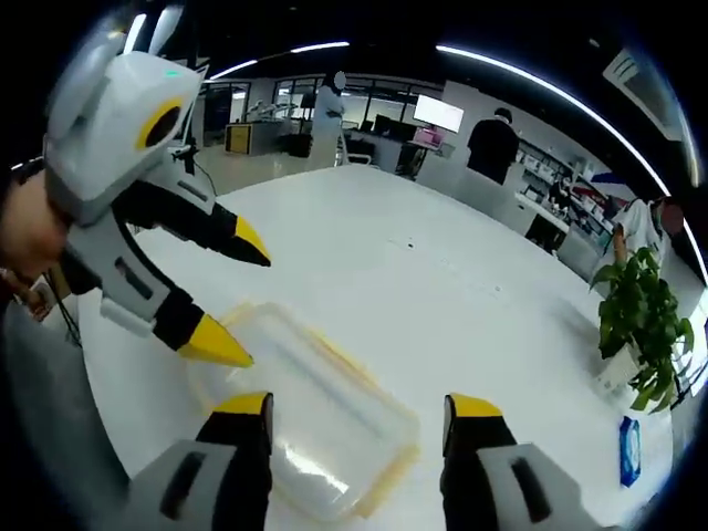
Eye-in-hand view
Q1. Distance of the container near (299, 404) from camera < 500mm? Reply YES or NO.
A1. YES

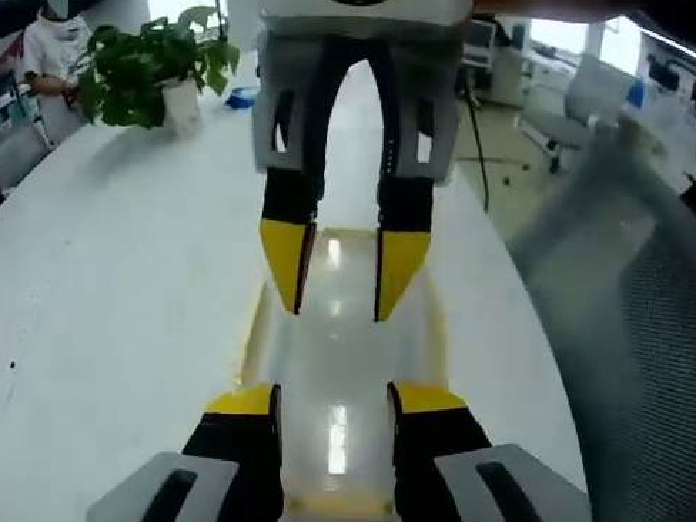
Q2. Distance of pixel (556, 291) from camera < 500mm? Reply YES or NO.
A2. YES

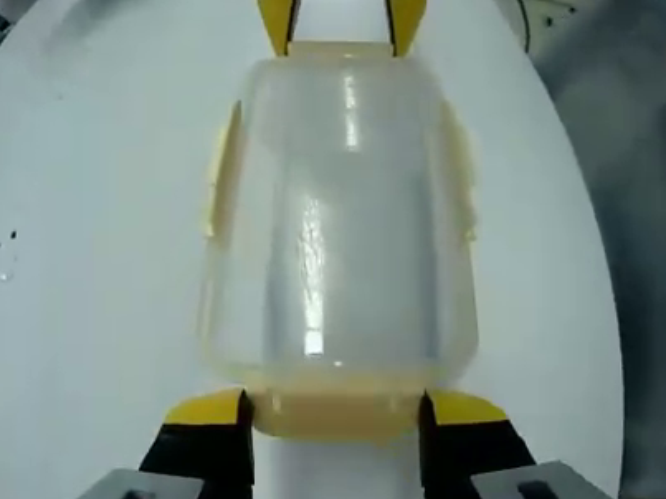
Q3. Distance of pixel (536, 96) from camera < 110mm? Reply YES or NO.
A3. NO

